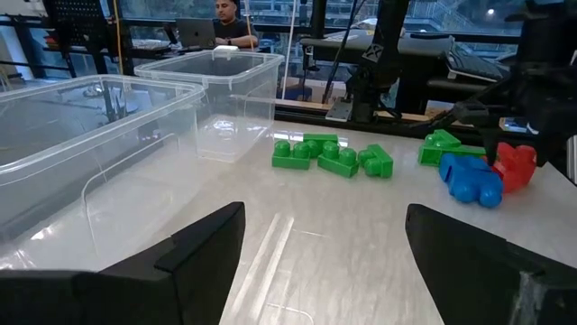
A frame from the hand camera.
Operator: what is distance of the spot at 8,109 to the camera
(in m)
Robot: Looks like 0.315 m.
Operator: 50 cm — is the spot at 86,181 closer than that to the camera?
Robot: Yep.
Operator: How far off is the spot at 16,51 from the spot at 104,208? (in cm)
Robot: It comes to 458.9 cm.
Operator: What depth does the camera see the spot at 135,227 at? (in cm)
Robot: Somewhere near 32.1 cm.
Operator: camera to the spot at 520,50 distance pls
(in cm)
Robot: I'd say 38.1 cm.
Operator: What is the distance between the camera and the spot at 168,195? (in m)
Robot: Roughly 0.361 m from the viewpoint.
